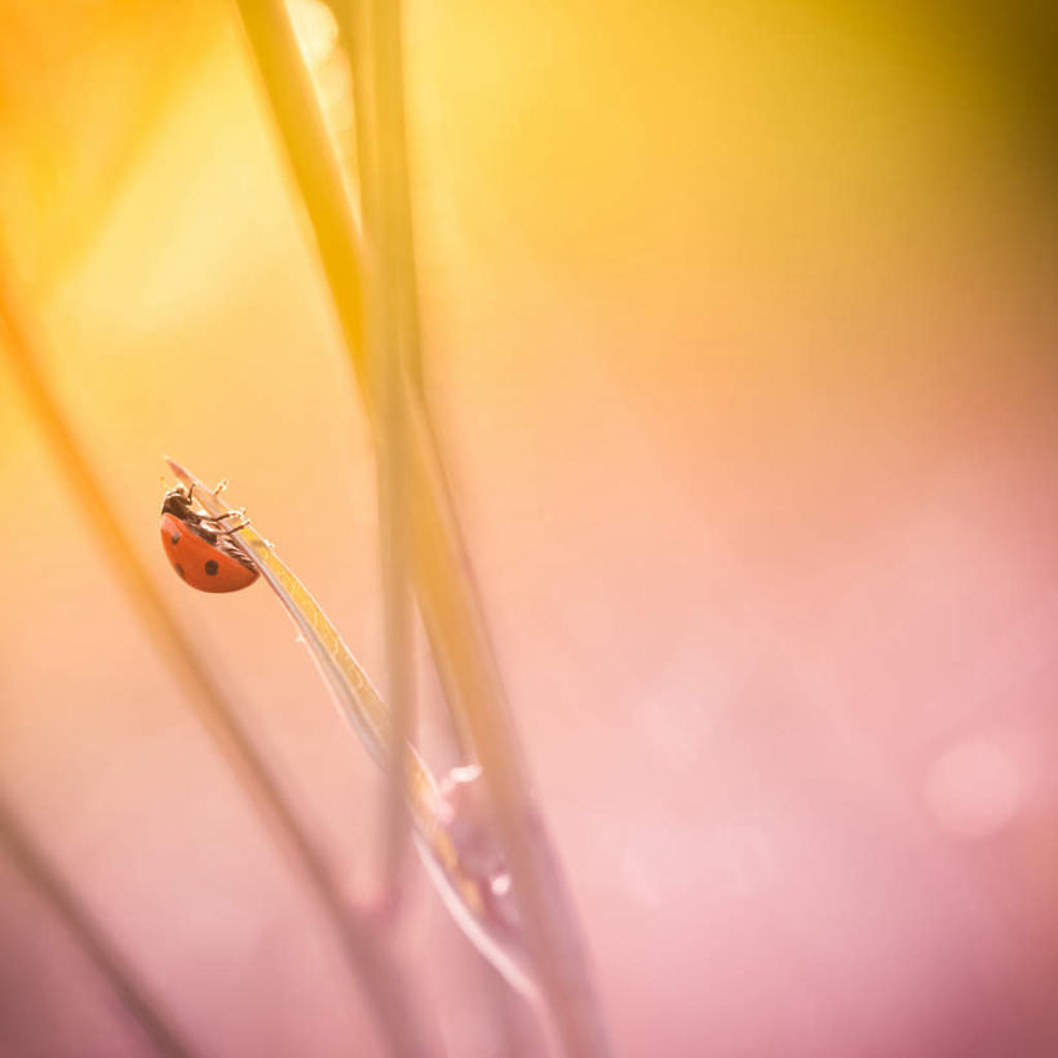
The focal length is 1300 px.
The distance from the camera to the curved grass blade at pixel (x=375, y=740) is 3 inches.
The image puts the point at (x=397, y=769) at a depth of 3 inches.
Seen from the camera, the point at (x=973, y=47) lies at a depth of 4 inches.
